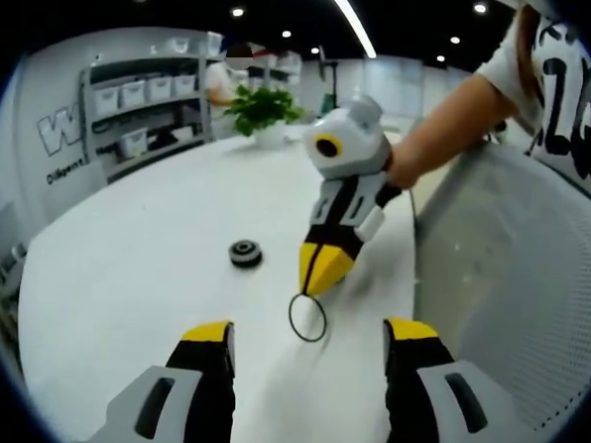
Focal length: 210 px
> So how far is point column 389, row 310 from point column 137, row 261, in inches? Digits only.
14.3
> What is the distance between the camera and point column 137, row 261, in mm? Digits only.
267
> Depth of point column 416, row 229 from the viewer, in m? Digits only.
0.345
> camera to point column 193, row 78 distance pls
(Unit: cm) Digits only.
182.9
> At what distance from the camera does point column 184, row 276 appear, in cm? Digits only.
24.3
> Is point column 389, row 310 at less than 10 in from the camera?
yes
